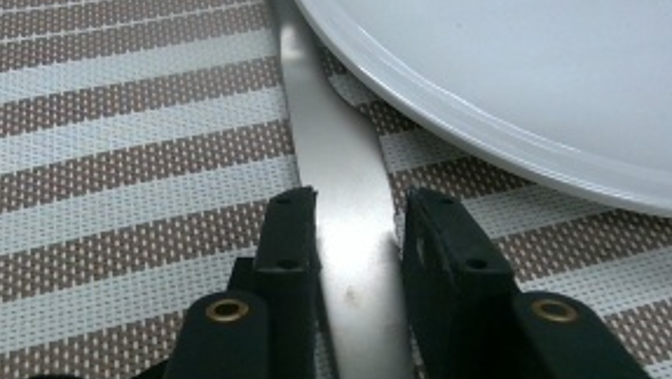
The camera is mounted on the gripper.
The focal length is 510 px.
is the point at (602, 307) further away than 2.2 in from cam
yes

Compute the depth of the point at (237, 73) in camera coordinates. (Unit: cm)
14

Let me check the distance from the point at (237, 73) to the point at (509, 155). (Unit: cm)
8

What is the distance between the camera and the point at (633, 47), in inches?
6

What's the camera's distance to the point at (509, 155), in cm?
11

